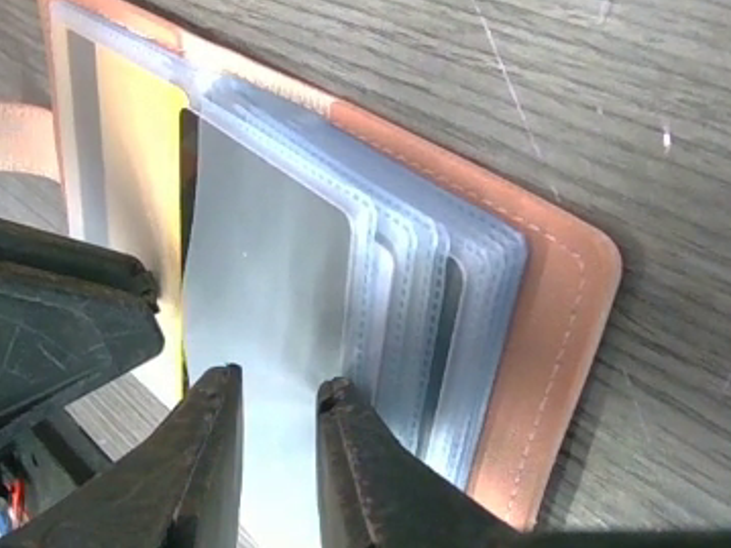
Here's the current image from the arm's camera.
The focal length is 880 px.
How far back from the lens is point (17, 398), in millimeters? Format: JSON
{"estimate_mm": 178}
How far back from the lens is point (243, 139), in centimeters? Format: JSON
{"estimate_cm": 15.4}
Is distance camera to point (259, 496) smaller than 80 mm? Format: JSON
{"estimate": false}
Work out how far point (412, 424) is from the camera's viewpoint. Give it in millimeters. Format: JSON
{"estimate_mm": 146}
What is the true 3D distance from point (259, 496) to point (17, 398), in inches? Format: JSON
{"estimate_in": 2.3}
